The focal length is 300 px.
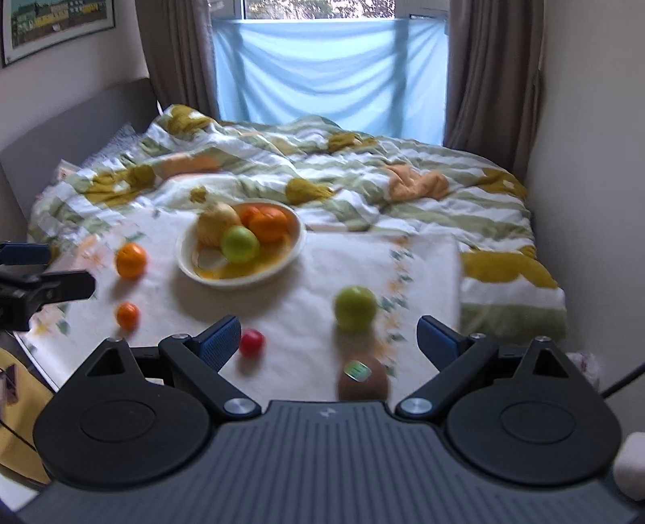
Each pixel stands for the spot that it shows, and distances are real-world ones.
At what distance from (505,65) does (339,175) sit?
0.925 metres

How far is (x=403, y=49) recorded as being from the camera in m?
1.217

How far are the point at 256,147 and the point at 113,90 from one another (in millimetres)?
1053

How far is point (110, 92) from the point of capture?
1166mm

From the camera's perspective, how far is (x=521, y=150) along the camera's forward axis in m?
1.109

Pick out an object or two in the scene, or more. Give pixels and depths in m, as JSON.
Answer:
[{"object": "yellow pear", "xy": [217, 224], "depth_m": 0.424}, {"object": "sticker", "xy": [357, 370], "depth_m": 0.264}, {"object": "small red fruit", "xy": [252, 341], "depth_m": 0.307}, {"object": "rumpled striped floral quilt", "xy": [362, 180], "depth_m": 0.874}, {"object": "white bowl", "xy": [296, 245], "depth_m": 0.413}, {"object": "green apple", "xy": [355, 308], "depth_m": 0.319}]

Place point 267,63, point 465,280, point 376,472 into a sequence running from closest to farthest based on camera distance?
point 376,472 < point 465,280 < point 267,63

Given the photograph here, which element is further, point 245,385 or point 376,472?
point 245,385

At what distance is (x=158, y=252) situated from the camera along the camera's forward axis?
1.505ft

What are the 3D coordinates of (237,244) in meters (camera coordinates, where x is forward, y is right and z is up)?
(0.396, -0.120, 0.004)

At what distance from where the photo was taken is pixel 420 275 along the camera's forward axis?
0.405 meters

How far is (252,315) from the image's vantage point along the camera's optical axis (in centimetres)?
36.2

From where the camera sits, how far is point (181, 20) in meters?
1.129

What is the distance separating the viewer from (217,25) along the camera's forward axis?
130.4cm

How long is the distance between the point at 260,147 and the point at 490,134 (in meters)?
1.041

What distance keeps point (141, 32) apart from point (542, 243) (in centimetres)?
232.3

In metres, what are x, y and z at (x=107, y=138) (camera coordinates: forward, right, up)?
(1.211, -1.171, 0.587)

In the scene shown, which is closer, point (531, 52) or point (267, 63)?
point (531, 52)
